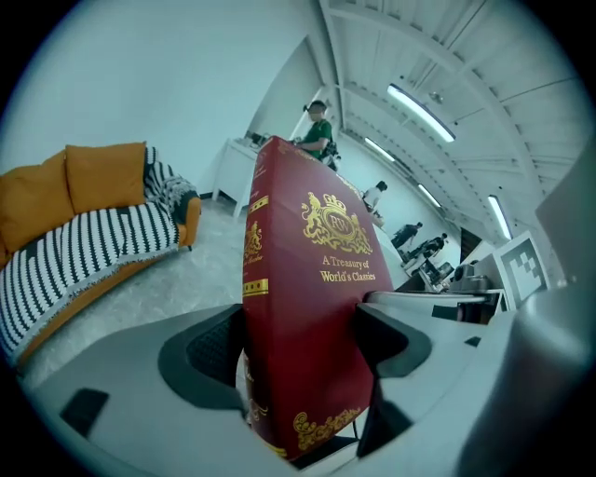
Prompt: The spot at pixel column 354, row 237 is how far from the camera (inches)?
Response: 5.3

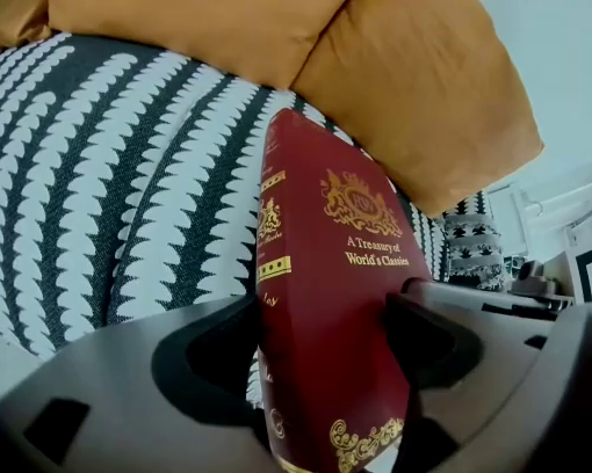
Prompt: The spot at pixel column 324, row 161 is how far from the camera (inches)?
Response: 5.0

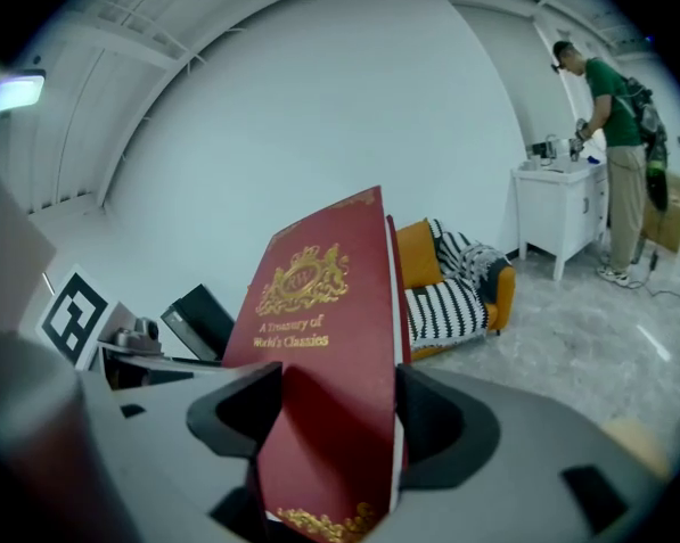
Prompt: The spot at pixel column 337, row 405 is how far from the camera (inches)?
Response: 3.5

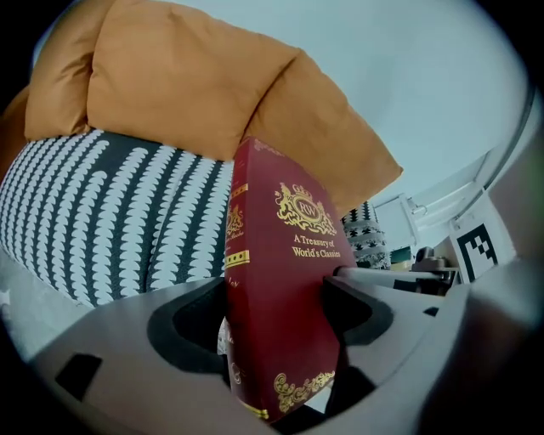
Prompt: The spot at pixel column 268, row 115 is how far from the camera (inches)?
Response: 11.1

